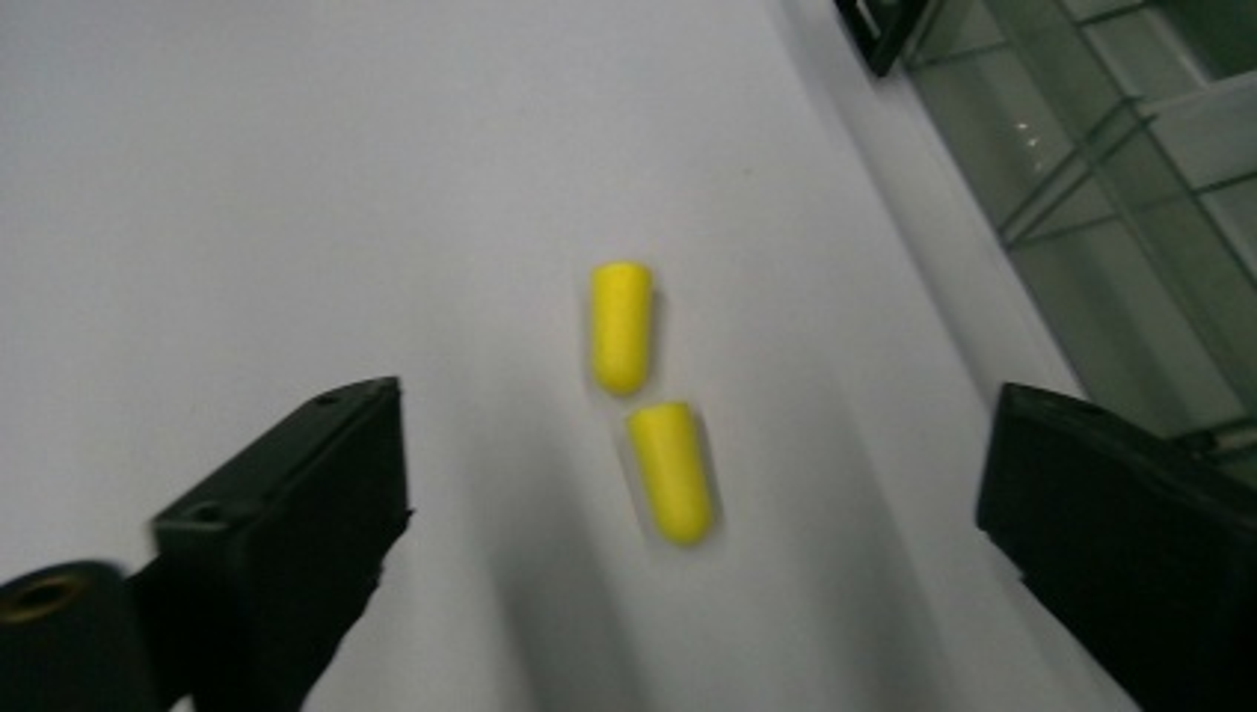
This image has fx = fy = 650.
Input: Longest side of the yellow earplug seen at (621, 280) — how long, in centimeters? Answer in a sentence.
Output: The span of the yellow earplug seen at (621, 280) along its longest direction is 2.5 cm.
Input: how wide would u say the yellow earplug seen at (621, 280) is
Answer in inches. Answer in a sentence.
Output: From the image, the width of the yellow earplug seen at (621, 280) is estimated at 0.4 in.
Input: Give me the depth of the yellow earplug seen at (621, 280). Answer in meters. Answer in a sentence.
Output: The estimated depth of the yellow earplug seen at (621, 280) from the camera is 0.124 m.
